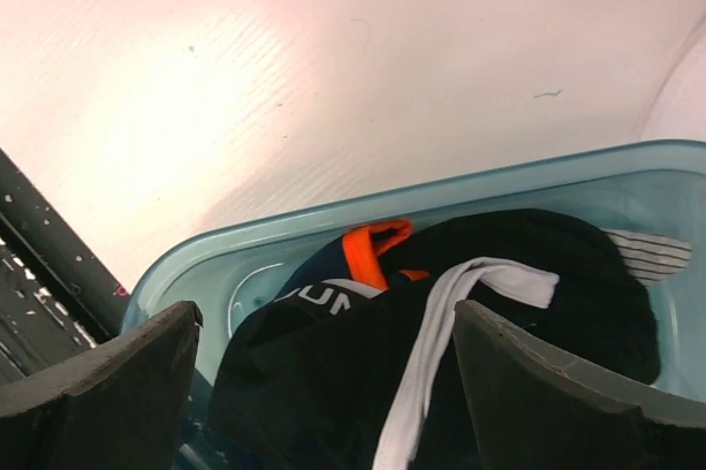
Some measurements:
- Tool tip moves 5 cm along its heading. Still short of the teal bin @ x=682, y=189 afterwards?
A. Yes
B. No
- A.
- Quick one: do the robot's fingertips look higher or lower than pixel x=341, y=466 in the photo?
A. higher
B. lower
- A.
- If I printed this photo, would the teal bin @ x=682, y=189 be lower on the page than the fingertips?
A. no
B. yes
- A.
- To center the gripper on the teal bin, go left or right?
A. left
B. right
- B.
